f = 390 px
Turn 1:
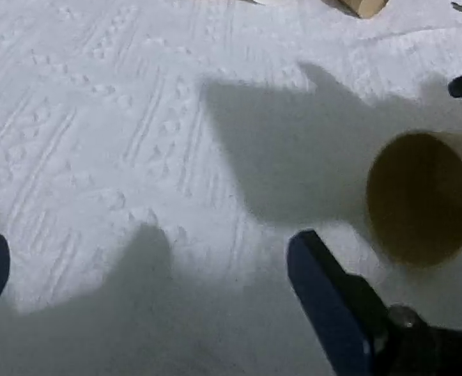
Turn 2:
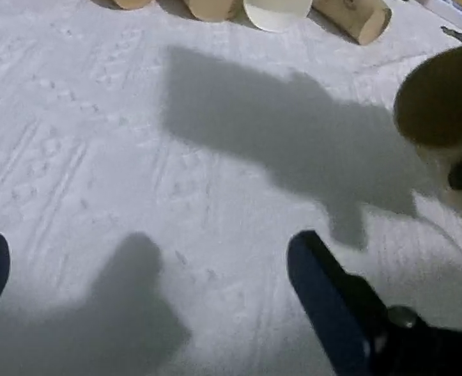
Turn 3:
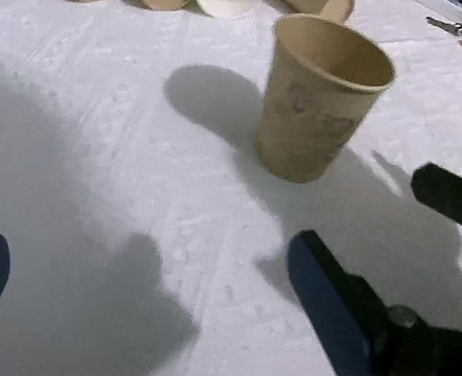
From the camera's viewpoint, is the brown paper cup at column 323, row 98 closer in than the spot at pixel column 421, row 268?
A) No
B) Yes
B
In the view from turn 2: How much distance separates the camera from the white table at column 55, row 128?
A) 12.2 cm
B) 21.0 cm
B
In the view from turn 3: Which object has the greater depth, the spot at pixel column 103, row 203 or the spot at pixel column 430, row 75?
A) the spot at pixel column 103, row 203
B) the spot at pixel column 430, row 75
B
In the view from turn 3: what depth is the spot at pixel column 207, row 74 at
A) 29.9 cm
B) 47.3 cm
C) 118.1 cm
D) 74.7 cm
A
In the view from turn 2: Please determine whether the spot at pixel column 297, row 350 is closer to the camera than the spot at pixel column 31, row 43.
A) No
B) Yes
B
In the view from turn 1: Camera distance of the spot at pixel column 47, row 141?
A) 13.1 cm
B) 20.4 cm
B
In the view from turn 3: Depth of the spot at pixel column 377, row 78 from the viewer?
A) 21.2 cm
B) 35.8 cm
A
